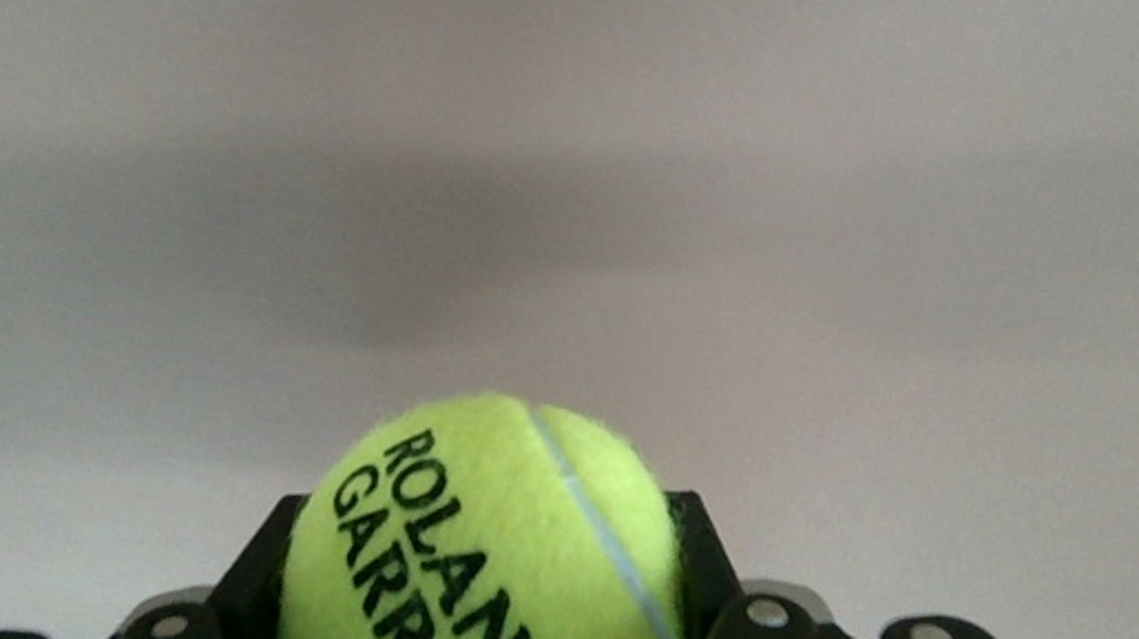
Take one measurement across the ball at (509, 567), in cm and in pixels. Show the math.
Real size ≈ 5.4 cm
Edge pixels: (286, 567), (680, 567)
Apparent size = 680 - 286 = 394 px
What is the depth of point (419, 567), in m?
0.106
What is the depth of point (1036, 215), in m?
0.240
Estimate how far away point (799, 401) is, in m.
0.280
